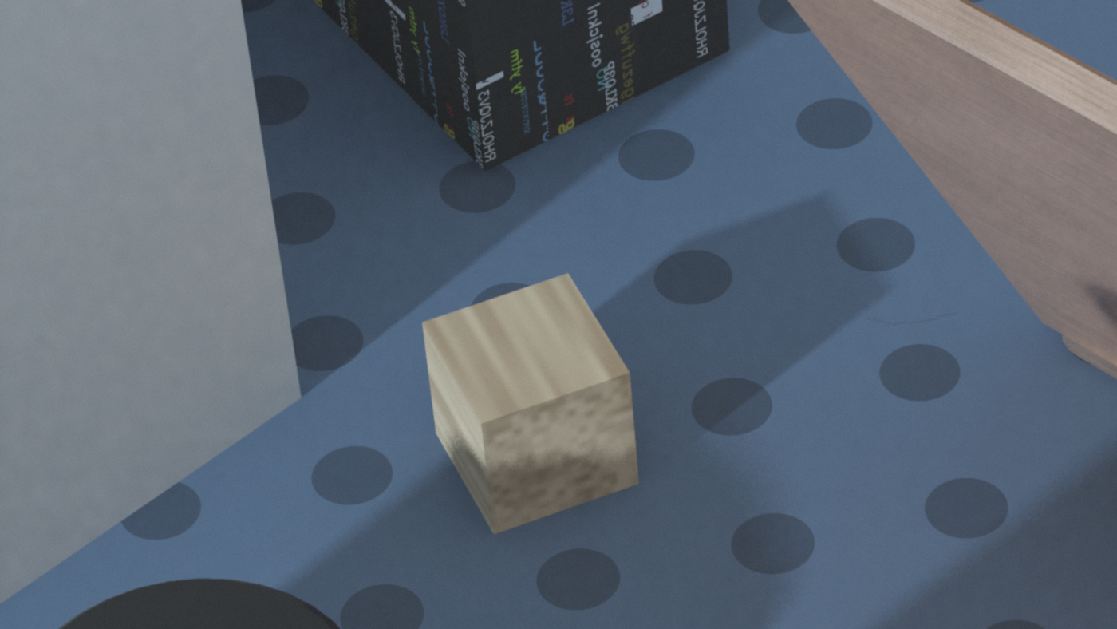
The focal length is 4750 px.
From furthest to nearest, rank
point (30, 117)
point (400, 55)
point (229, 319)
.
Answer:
1. point (400, 55)
2. point (229, 319)
3. point (30, 117)

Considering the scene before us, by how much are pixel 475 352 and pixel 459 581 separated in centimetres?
4.7

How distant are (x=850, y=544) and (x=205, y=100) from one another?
15.9 cm

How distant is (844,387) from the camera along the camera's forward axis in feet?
3.27

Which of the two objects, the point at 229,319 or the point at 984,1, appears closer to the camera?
the point at 229,319

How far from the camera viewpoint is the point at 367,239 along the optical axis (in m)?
1.04

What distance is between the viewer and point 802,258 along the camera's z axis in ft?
3.37

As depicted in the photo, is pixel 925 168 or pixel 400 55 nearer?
pixel 925 168

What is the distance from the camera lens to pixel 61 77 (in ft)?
2.97

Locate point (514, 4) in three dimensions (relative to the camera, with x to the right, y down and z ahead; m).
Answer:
(-0.010, -0.067, 1.026)

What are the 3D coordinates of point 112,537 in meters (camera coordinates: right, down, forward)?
(-0.092, 0.046, 0.980)

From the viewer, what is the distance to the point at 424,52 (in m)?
1.05

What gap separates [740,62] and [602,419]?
13.8 centimetres

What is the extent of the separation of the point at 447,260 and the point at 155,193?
0.11m

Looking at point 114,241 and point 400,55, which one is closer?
point 114,241

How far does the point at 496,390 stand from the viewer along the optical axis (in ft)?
3.14

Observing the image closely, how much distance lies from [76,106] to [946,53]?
184 mm

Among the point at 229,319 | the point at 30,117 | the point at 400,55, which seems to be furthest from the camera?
the point at 400,55

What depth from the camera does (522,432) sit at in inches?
37.69

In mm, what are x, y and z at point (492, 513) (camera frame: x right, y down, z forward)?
(-13, 41, 969)

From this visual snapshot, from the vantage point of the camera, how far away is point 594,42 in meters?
1.05

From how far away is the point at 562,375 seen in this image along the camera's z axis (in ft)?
3.15

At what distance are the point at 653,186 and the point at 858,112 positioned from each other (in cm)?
5.0
